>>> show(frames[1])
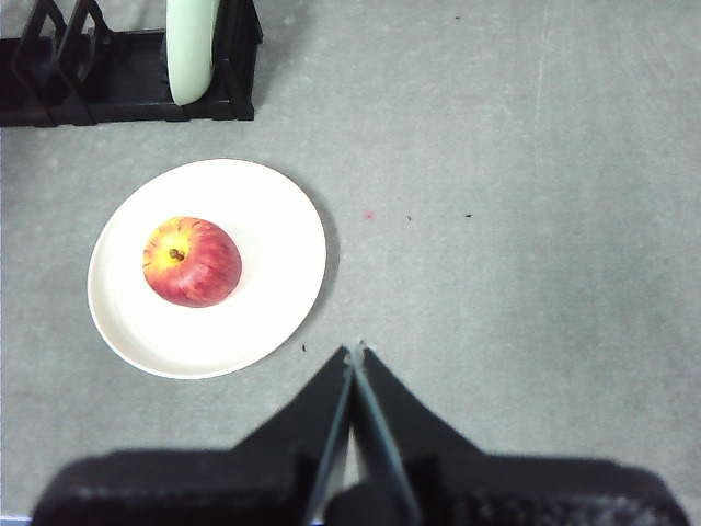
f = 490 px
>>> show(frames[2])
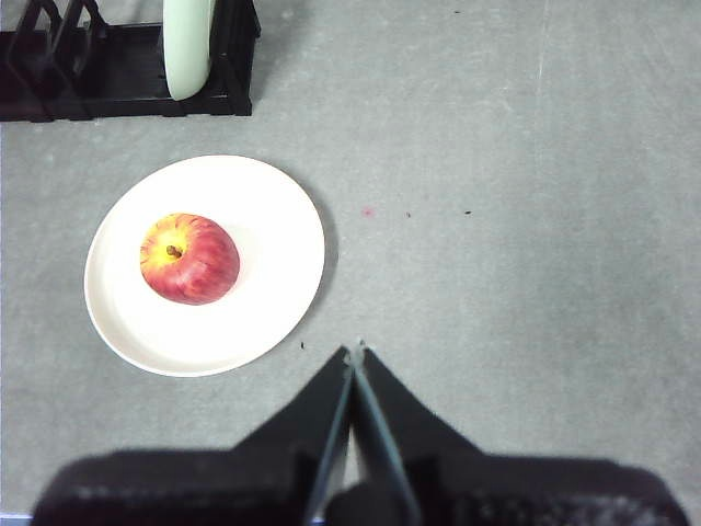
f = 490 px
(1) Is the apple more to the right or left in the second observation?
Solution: Left.
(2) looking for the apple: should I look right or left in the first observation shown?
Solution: Left.
